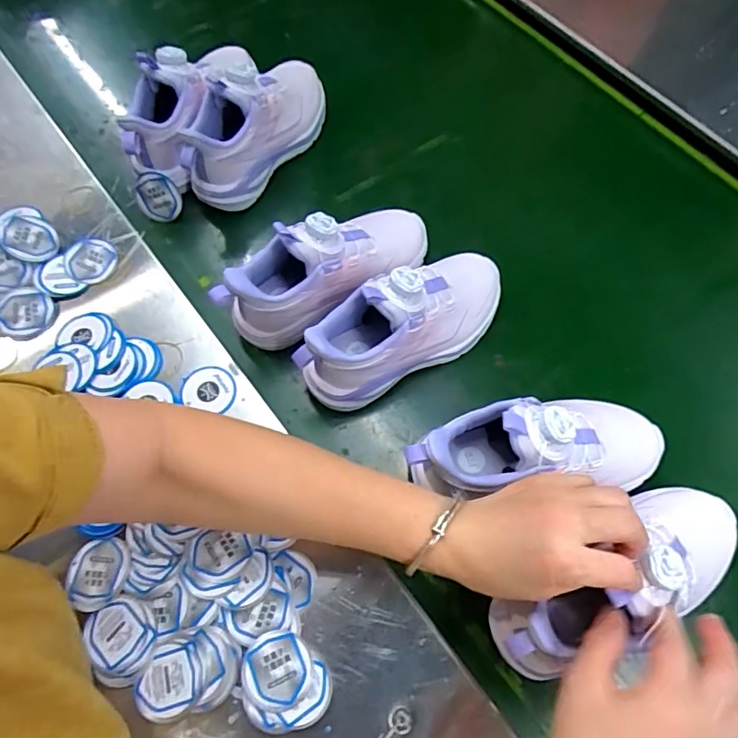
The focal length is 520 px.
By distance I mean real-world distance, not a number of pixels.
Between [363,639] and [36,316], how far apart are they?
39.7 centimetres

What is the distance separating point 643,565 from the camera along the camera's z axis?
1.085 ft

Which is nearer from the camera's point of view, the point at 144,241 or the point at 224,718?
the point at 224,718

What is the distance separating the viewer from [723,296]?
1.714ft

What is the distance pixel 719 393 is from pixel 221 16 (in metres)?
0.713

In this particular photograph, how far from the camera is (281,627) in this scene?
0.373 meters

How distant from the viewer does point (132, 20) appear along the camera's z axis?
0.639 m

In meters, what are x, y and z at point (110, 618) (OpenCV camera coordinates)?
(-0.187, 0.180, 0.376)

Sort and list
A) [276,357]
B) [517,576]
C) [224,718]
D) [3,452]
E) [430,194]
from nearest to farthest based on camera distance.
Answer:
1. [3,452]
2. [517,576]
3. [224,718]
4. [276,357]
5. [430,194]

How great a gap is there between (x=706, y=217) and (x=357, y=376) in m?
0.417

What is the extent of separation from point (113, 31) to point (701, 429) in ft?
2.595

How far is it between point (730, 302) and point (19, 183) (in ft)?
2.389

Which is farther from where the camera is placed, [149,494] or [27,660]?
[149,494]

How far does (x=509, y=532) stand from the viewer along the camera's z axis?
0.315 metres

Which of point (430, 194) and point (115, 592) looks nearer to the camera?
point (115, 592)

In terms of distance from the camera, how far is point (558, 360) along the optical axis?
0.500m

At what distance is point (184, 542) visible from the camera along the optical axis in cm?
39.6

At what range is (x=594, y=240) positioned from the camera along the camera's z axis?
55.0cm

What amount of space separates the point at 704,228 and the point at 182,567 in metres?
0.594

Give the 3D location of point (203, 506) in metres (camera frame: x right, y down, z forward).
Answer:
(-0.108, 0.090, 0.340)

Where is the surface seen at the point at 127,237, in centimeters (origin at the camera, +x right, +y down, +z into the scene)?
(-23.6, -12.8, 51.0)

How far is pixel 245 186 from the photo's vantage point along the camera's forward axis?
53.2 cm

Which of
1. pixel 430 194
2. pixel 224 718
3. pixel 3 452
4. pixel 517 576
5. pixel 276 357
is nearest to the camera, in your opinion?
pixel 3 452
